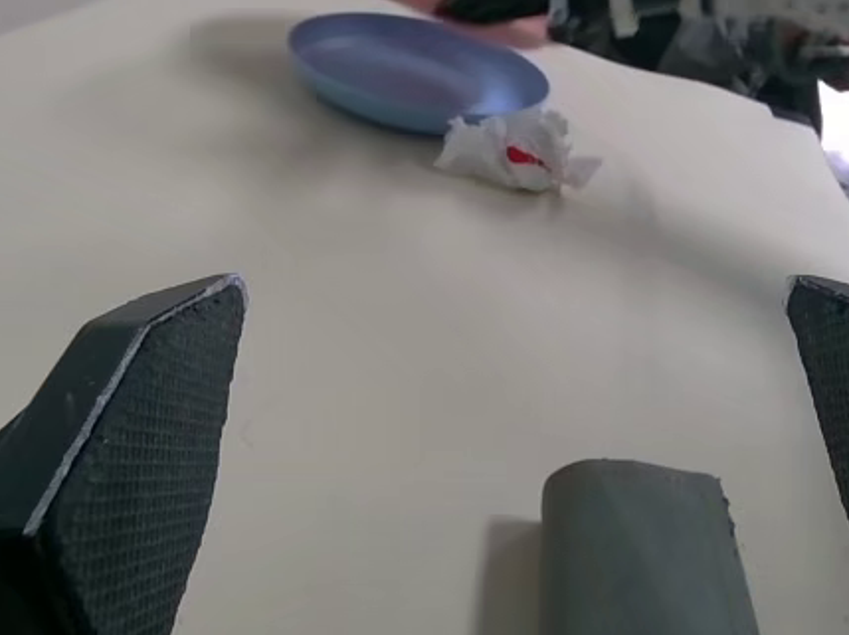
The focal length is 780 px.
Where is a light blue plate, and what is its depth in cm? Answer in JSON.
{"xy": [400, 72], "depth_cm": 58.6}
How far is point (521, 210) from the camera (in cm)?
44.8
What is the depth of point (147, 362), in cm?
7.3
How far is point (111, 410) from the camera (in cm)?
6.6
